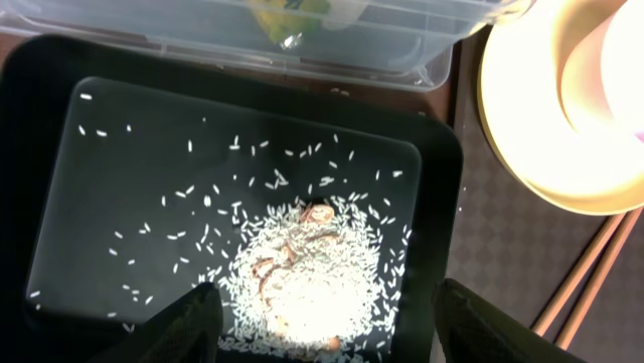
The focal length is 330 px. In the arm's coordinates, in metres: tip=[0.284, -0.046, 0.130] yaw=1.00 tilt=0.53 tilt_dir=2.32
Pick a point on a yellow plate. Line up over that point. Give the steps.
Yellow plate: pixel (582, 171)
Where the gripper would land: (294, 242)
Gap right in the picture ≈ 0.230 m
Gap up in the picture ≈ 0.054 m
Picture right, in the arm's axes = (cos(yaw), sin(yaw)) = (cos(1.00), sin(1.00)) = (0.540, 0.841)
Picture up, in the arm's axes = (-sin(yaw), cos(yaw)) = (-0.841, 0.540)
Move = gap right × picture right + gap up × picture up = 0.230 × (0.540, 0.841) + 0.054 × (-0.841, 0.540) = (0.079, 0.223) m
New position = tip + move = (0.284, -0.046) + (0.079, 0.223) = (0.363, 0.177) m
Distance to move = √(0.079² + 0.223²) = 0.237 m
Lined up already (within 0.02 m)? 0.237 ≥ 0.02, so no
